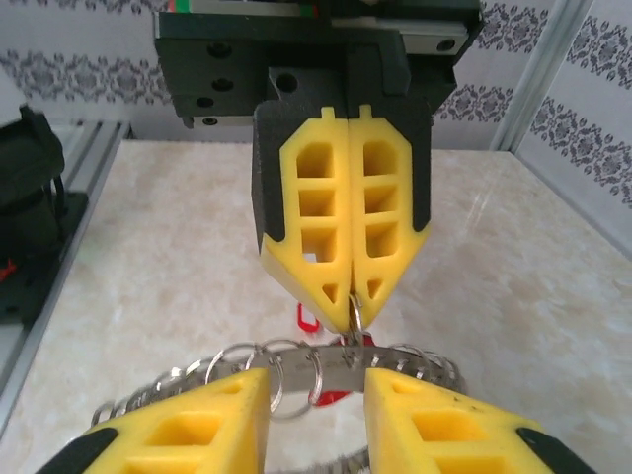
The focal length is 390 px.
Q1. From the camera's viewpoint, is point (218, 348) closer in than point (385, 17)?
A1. No.

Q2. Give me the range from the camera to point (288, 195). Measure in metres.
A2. About 0.109 meters.

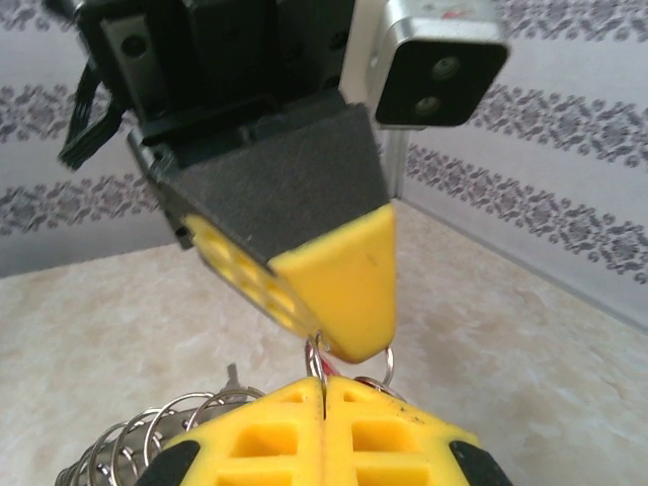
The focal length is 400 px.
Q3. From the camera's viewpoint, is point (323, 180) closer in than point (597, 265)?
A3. Yes.

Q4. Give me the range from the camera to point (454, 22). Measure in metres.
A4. About 0.136 meters.

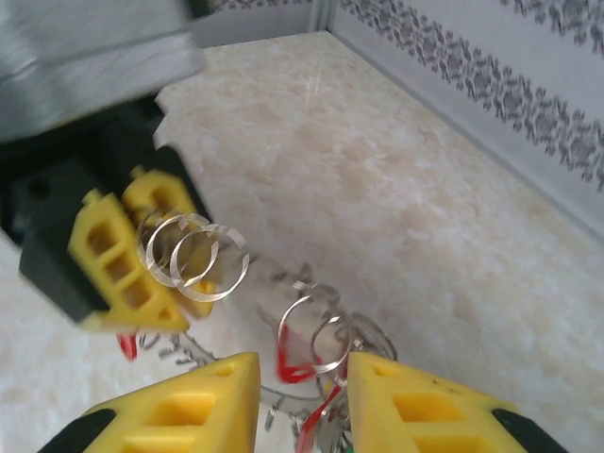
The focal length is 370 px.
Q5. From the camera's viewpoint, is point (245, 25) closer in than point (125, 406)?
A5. No.

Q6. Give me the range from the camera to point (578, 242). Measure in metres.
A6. About 0.483 meters.

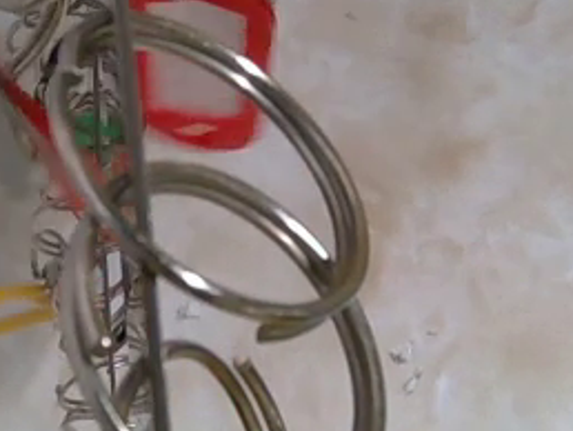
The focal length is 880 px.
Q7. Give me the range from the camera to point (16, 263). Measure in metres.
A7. About 0.293 meters.

